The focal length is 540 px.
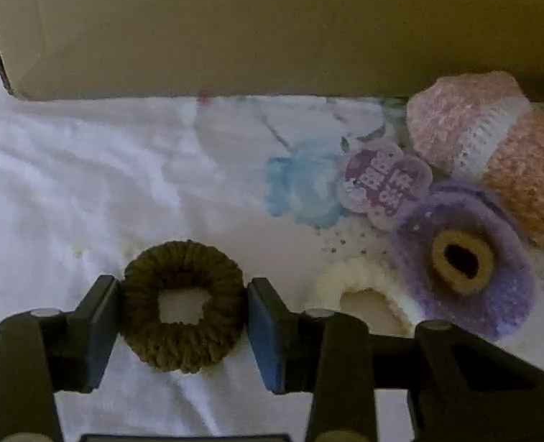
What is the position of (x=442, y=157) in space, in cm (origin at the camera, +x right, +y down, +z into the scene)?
(6.2, -2.1, 18.5)

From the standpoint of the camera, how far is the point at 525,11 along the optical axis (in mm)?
178

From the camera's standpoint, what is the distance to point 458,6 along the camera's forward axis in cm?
17.3

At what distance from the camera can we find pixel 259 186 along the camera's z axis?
0.633 ft

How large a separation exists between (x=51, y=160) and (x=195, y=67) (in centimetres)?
6.3

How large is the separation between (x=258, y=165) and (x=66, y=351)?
113 mm

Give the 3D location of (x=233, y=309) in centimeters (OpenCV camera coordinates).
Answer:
(-1.1, 2.6, 15.4)

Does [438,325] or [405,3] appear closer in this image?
[438,325]

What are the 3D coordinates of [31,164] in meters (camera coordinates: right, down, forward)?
(-0.086, -0.019, 0.178)

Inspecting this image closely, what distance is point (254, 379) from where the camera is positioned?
0.528 feet

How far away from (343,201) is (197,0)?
0.288 ft

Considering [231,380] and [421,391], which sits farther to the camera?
[231,380]

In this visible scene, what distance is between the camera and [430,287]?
156 millimetres

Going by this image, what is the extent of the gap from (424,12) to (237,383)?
0.139m

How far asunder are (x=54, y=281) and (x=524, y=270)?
0.146 m

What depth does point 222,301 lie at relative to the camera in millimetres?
154

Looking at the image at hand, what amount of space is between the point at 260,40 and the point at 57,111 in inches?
3.22

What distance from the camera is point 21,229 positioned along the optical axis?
0.167 metres

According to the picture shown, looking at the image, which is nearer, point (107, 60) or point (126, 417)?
point (126, 417)

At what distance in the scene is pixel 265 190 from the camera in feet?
0.632

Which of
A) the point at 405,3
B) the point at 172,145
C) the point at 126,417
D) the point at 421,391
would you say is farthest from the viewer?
the point at 172,145

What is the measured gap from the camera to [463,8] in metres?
0.175

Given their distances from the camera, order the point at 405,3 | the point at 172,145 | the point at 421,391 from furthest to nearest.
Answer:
the point at 172,145 → the point at 405,3 → the point at 421,391
